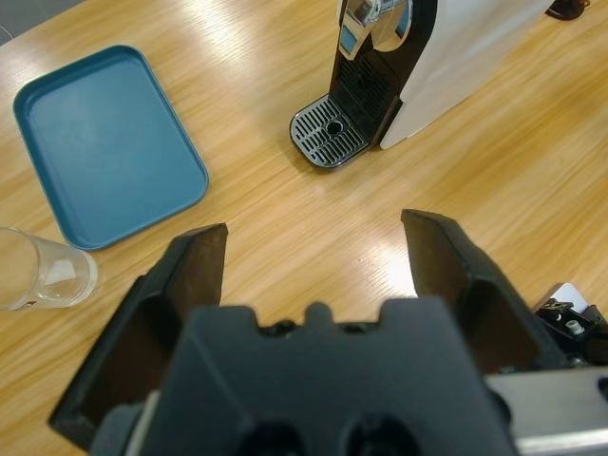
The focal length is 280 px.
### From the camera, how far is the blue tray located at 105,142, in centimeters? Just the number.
33.9

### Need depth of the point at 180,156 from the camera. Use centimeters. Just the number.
34.4

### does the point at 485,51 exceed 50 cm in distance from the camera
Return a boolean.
false

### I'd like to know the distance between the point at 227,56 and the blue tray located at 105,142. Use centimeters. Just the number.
19.1

